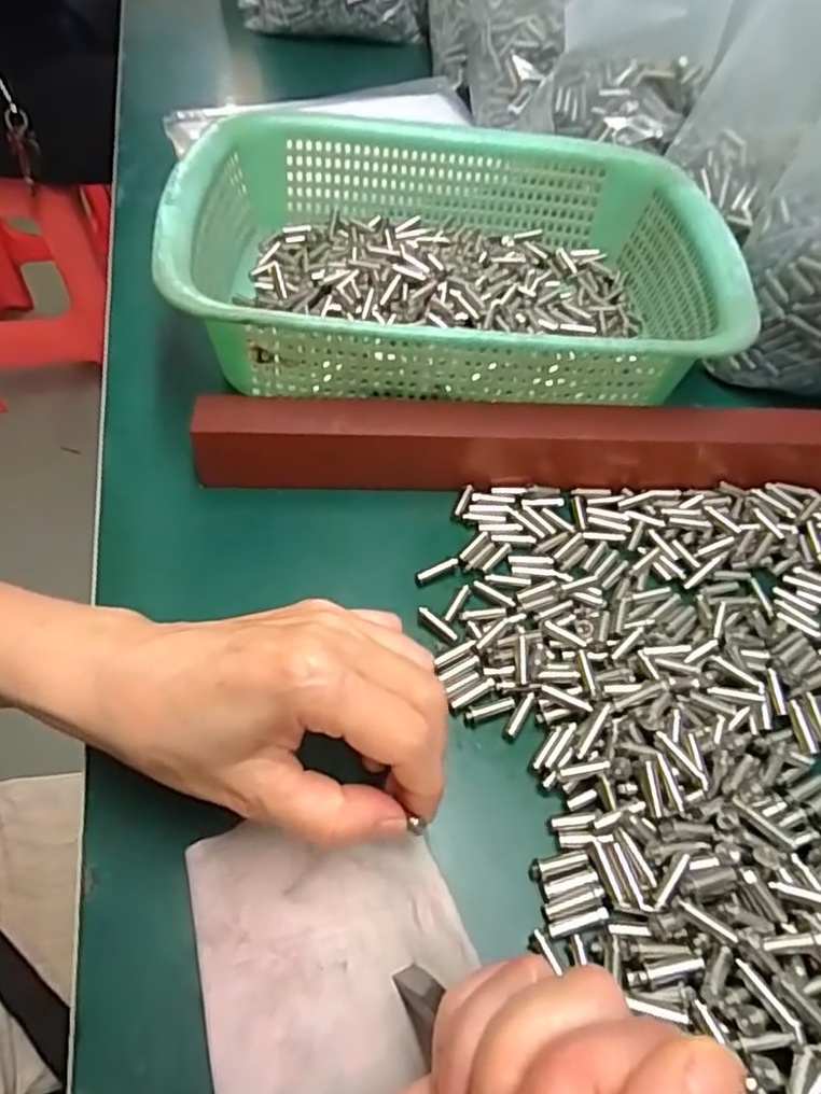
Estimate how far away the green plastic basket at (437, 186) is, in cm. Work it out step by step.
Opposite edges: (150, 256), (747, 268)
Real span ≈ 34.6 cm
Apparent span = √((747 − 150)² + (268 − 256)²) = 597 px
Focal length ≈ 690 px
Distance from the camera = focal length × real span / apparent span = 690 × 34.6 / 597 = 40.0 cm
